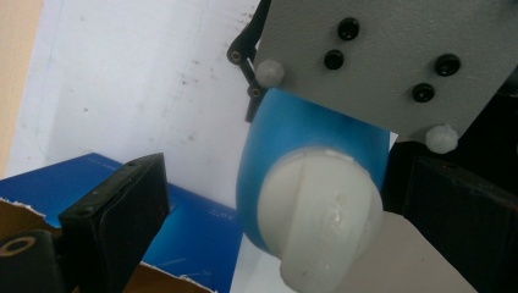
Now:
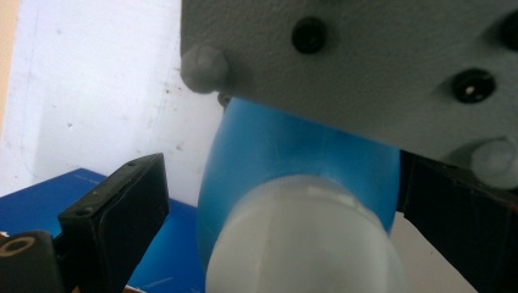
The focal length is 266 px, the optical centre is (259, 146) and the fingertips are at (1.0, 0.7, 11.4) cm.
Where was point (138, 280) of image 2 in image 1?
[154, 258]
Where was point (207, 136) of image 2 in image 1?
[219, 128]
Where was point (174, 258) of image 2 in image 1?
[185, 241]
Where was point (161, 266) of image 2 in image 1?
[174, 248]
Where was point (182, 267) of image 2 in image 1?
[194, 251]
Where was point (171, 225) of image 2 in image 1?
[180, 213]
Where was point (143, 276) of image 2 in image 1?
[158, 255]
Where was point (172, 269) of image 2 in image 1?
[185, 251]
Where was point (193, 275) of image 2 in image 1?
[203, 257]
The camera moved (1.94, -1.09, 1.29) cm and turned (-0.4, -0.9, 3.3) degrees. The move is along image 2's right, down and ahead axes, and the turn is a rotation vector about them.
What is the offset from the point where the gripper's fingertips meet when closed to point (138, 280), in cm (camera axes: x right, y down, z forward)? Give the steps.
Match in image 1: (154, 258)
Lens distortion: small
Without the rotation = (154, 258) rotated by (0.4, 0.9, -3.3) degrees = (166, 261)
Shift in x = 166 - 138 = 28 px
Pixels from centre = 166 - 259 = -93 px
Depth = (focal length · move right - pixels from centre · move ahead) / shift = (266 · 1.94 - (-93) · 1.29) / 28 = (516.04 - (-119.97)) / 28 = 636.01 / 28 = 22.7 cm
Right of the camera = (x - centre x) · depth / focal length = (138 - 259) · 22.7 / 266 = -10.3 cm
Down from the camera = (y - centre y) · depth / focal length = (280 - 146) · 22.7 / 266 = 11.4 cm
From the fingertips = (right, down, depth) - fingertips = (-10.3, 11.4, 22.7) - (1.0, 0.7, 11.4) = (-11.3, 10.7, 11.3) cm
If I closed now, would that point be between the fingertips? no
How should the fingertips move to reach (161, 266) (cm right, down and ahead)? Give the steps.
Match in image 1: (174, 248)
Lens distortion: small
Without the rotation = (174, 248) rotated by (0.4, 0.9, -3.3) degrees = (185, 250)
Shift in x = 185 - 161 = 24 px
Pixels from centre = 185 - 259 = -74 px
Depth = (focal length · move right - pixels from centre · move ahead) / shift = (266 · 1.94 - (-74) · 1.29) / 24 = (516.04 - (-95.46)) / 24 = 611.5 / 24 = 25.5 cm
Right of the camera = (x - centre x) · depth / focal length = (161 - 259) · 25.5 / 266 = -9.4 cm
Down from the camera = (y - centre y) · depth / focal length = (266 - 146) · 25.5 / 266 = 11.5 cm
From the fingertips = (right, down, depth) - fingertips = (-9.4, 11.5, 25.5) - (1.0, 0.7, 11.4) = (-10.4, 10.8, 14.1) cm
If I closed now, would that point be between the fingertips? no
